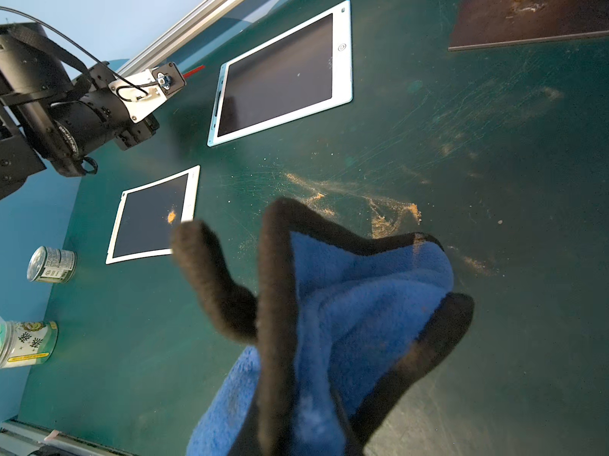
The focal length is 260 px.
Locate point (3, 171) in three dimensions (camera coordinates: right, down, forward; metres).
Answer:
(-0.297, -0.051, 0.231)

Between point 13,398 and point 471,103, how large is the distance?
102.2 cm

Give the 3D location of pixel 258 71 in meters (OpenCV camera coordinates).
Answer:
(-0.088, -0.277, 0.464)

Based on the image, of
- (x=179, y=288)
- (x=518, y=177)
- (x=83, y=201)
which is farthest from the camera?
(x=83, y=201)

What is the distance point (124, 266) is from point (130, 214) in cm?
10.8

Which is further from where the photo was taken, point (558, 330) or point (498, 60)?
point (498, 60)

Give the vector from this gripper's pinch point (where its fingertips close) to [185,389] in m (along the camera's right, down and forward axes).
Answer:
(-0.164, 0.166, 0.264)

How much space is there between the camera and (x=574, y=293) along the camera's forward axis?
0.716ft

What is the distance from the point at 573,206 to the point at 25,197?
1.04 m

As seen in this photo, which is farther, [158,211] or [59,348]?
[59,348]

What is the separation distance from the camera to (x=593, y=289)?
0.21 meters

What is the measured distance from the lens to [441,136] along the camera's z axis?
11.50 inches

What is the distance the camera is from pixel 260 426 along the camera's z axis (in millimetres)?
62

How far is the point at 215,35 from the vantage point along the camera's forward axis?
540mm

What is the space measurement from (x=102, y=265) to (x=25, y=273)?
0.860 ft

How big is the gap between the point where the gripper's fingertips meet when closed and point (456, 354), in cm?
20.7

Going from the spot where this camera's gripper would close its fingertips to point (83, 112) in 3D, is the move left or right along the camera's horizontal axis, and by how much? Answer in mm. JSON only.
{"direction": "left", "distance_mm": 250}

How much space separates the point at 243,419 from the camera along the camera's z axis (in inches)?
2.82

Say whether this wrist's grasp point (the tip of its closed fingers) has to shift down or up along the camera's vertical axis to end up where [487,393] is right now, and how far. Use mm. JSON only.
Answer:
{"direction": "down", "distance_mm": 80}

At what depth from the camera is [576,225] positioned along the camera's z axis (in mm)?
227

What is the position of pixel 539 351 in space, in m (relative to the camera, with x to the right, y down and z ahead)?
(0.184, 0.090, 0.219)

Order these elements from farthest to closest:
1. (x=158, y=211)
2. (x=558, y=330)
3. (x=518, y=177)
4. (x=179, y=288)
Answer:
1. (x=158, y=211)
2. (x=179, y=288)
3. (x=518, y=177)
4. (x=558, y=330)

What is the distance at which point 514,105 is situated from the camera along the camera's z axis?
10.55 inches

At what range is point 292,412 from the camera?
0.206 feet

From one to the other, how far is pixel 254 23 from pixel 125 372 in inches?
26.24

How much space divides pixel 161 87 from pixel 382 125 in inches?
12.20

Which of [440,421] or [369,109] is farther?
[369,109]
